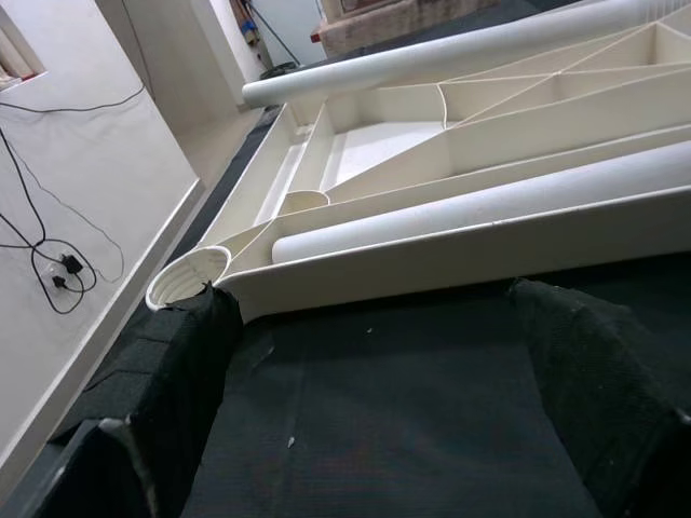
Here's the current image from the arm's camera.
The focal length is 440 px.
> Depth to pixel x=416, y=380, please. Report lengths in cm. Reply in plain English.
17cm or so.
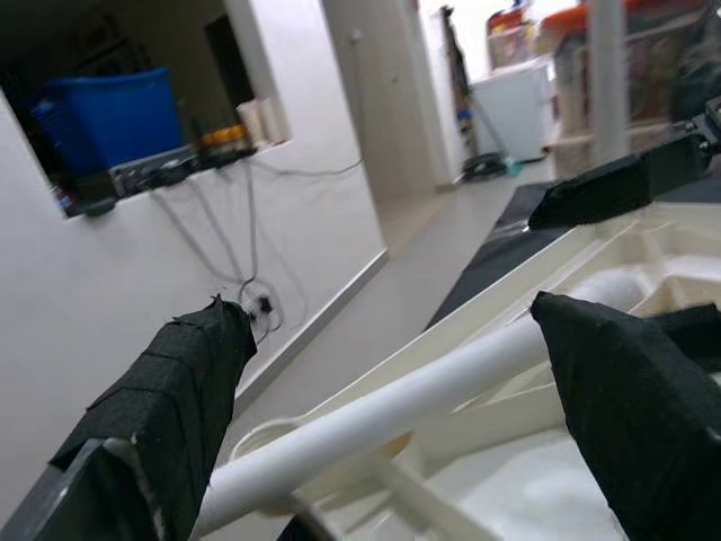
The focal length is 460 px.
> Depth to pixel x=649, y=512, please. Report lengths in cm. Reply in plain English.
7cm or so.
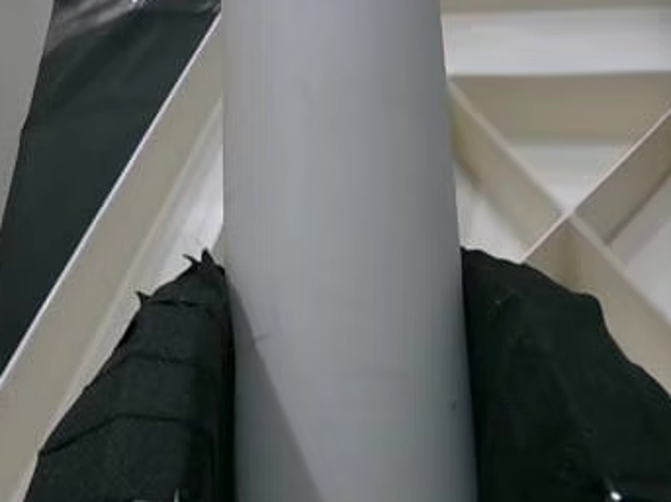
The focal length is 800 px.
> Depth to pixel x=632, y=446, please. Report lengths in cm. Reply in plain English.
6cm or so.
